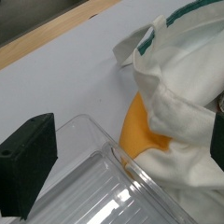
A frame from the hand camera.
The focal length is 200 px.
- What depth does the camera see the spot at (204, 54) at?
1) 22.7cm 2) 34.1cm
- 1
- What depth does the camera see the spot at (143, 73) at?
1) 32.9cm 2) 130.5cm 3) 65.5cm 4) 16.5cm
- 4
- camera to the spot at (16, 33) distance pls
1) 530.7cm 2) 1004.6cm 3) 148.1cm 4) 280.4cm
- 3
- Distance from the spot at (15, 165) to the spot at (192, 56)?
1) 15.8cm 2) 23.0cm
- 2
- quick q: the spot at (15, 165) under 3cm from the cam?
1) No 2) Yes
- 1
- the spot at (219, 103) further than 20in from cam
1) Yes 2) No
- 2
